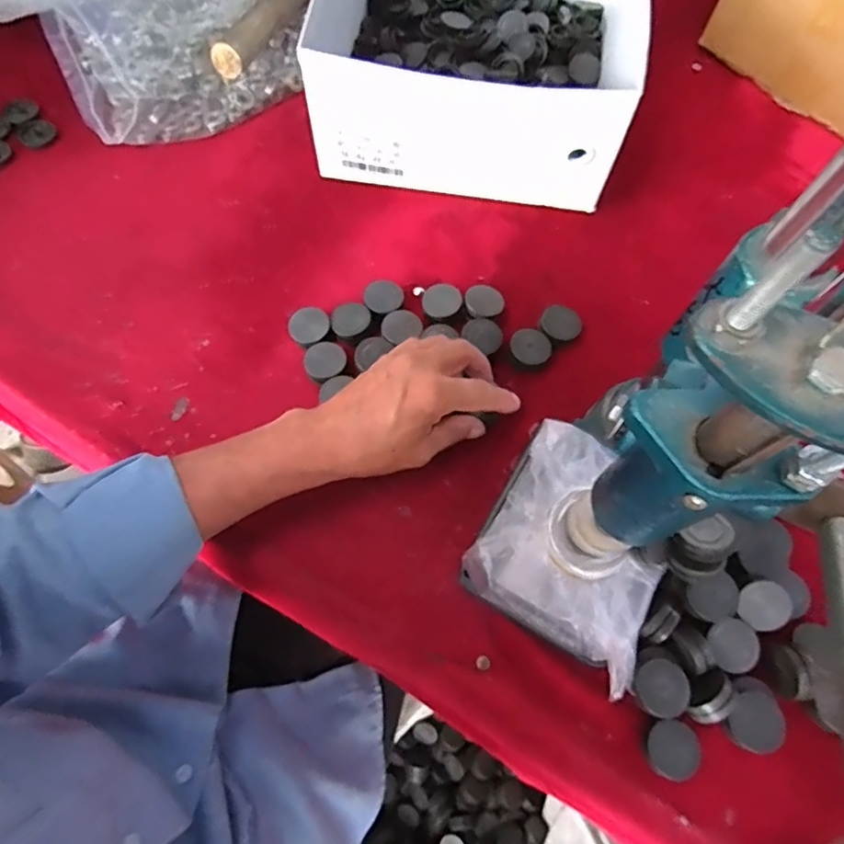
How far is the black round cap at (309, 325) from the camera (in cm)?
44.4
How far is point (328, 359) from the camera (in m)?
0.428
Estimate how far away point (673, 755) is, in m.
0.330
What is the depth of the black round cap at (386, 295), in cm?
45.6
